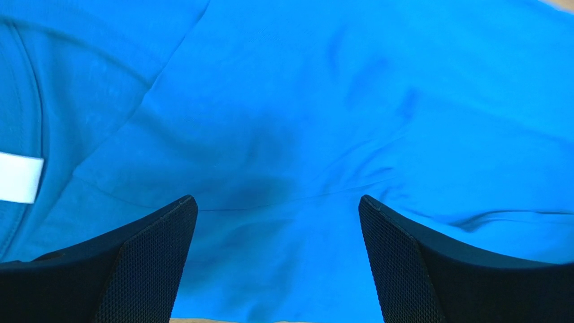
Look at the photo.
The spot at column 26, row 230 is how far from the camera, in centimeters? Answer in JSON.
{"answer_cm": 17}
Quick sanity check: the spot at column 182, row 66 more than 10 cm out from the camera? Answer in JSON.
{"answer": true}
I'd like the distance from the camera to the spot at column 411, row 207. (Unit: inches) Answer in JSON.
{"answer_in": 10}
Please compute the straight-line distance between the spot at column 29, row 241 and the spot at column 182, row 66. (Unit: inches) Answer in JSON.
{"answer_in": 5}
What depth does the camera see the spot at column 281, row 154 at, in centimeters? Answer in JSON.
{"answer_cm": 20}
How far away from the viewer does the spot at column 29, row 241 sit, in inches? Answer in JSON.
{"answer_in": 7}
